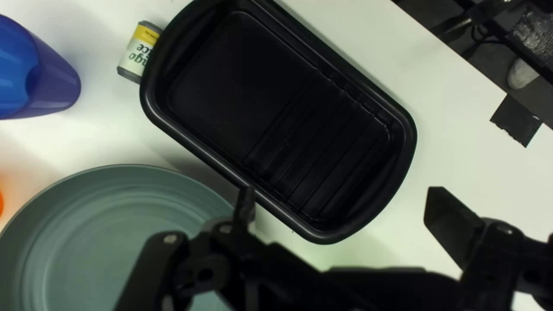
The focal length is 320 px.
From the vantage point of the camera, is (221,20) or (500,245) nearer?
(500,245)

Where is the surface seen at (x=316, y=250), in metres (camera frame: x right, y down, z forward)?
(0.041, 0.098, 0.326)

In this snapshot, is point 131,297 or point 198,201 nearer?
point 131,297

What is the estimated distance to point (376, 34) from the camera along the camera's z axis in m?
0.322

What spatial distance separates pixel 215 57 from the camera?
0.316 m

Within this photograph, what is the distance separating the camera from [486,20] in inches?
11.13

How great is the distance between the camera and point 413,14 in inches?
13.21

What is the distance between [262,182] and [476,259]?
23.5cm

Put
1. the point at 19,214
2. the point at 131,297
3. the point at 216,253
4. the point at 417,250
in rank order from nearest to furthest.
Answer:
the point at 131,297 < the point at 216,253 < the point at 19,214 < the point at 417,250

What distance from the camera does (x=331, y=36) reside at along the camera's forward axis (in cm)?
32.1

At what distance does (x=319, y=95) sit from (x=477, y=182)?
0.621 ft

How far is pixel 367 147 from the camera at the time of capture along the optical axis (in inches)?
12.69

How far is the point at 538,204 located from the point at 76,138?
0.482 meters

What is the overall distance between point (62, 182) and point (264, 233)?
192 millimetres

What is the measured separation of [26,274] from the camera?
30.5cm

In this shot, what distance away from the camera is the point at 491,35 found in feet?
1.058

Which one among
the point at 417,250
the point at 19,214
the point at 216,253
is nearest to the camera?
the point at 216,253

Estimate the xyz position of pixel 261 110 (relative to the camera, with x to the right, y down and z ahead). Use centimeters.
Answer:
(-1.6, -4.6, 31.9)

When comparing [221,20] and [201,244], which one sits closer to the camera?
[201,244]

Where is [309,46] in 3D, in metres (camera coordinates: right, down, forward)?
(0.031, -0.104, 0.302)

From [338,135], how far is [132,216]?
0.723 feet

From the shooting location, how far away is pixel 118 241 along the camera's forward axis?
12.30 inches

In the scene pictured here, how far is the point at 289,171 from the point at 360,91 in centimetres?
10.5
